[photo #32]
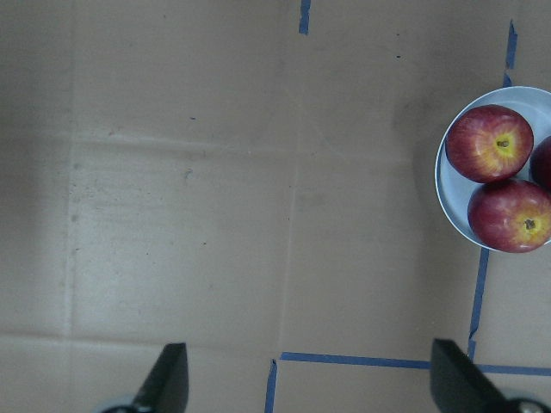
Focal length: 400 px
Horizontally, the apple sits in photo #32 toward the right.
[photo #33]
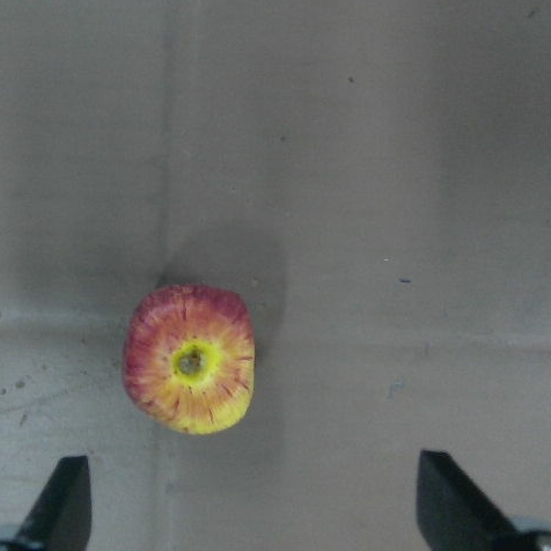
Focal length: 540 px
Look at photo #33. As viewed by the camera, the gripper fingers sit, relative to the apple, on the right.
